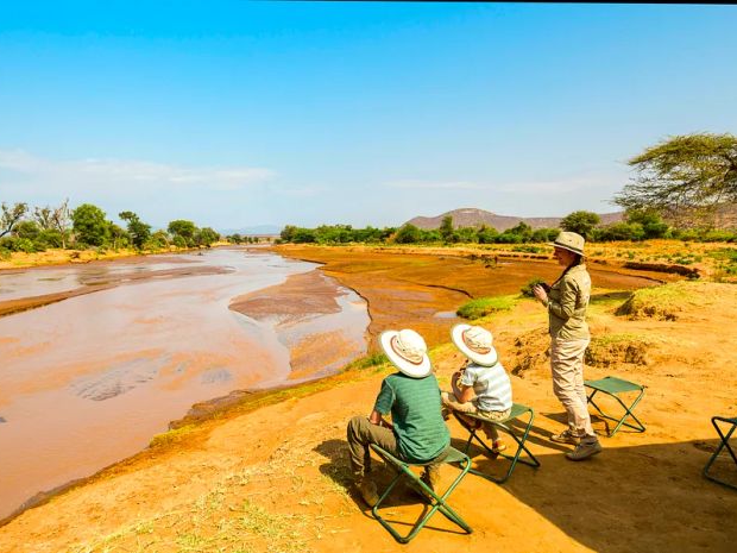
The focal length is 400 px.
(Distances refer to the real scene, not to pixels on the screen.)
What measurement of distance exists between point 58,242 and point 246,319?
80.9m

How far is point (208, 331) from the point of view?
54.2 feet

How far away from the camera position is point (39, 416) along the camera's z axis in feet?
28.7

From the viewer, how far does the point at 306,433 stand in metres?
6.08

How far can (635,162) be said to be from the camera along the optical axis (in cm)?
1771

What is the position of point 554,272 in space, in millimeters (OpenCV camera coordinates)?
(15651, -281, 33940)

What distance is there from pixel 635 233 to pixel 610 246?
7925mm

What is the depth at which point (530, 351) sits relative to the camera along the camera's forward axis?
9.69 metres

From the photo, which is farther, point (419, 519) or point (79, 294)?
point (79, 294)

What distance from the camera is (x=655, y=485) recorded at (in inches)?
168

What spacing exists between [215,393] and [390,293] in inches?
663

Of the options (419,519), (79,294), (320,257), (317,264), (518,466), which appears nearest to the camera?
(419,519)

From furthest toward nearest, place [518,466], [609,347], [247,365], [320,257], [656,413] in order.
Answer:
[320,257] → [247,365] → [609,347] → [656,413] → [518,466]

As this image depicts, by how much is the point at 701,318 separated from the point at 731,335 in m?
1.53

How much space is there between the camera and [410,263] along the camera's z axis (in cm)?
4690

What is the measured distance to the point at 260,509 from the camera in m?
3.95

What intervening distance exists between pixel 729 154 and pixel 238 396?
68.6ft

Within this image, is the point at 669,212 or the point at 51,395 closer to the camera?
the point at 51,395

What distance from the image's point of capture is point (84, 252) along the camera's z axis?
210 ft

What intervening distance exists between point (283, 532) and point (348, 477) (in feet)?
3.62

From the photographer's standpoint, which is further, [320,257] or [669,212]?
[320,257]

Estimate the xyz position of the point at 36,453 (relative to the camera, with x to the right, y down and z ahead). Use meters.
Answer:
(-6.18, 3.30, 7.28)

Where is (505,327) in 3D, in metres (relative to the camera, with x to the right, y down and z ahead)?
(4.30, 1.61, 12.60)
